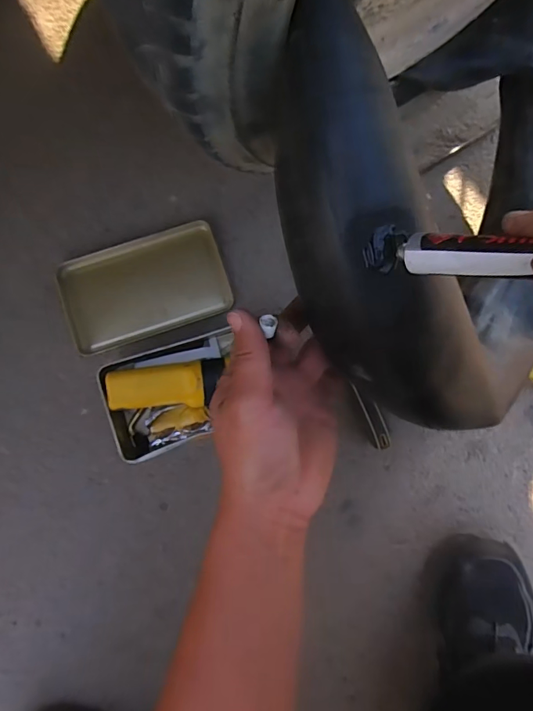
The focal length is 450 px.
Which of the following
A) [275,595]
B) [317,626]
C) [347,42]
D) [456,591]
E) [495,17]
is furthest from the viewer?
[317,626]

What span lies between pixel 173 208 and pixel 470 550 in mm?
465

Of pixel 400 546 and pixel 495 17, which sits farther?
pixel 400 546

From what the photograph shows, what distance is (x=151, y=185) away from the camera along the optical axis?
49.9cm

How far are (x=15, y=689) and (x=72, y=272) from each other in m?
0.436

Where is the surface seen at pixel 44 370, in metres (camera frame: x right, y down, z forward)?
(-0.239, 0.016, 0.483)

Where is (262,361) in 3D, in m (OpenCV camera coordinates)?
(-0.002, 0.003, 0.253)

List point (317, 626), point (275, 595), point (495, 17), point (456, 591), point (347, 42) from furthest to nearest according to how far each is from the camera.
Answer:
point (317, 626)
point (456, 591)
point (495, 17)
point (275, 595)
point (347, 42)

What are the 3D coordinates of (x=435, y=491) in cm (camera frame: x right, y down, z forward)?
(18.0, 14.5, 47.9)

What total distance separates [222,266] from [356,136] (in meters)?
0.280

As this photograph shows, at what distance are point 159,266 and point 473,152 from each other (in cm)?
37.3

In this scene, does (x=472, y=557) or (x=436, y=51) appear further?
(x=472, y=557)

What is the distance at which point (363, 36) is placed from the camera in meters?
0.205

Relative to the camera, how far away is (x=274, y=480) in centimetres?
24.8

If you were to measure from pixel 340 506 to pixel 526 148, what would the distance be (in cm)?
38.8

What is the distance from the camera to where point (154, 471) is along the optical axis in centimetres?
47.6

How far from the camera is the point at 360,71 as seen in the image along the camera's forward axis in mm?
205

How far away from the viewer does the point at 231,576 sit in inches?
9.43

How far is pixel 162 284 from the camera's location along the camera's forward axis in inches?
19.26

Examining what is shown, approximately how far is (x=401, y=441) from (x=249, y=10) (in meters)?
0.408

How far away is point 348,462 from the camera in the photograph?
48.2 cm

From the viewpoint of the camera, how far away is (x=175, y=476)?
0.476 meters

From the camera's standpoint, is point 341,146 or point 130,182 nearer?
point 341,146
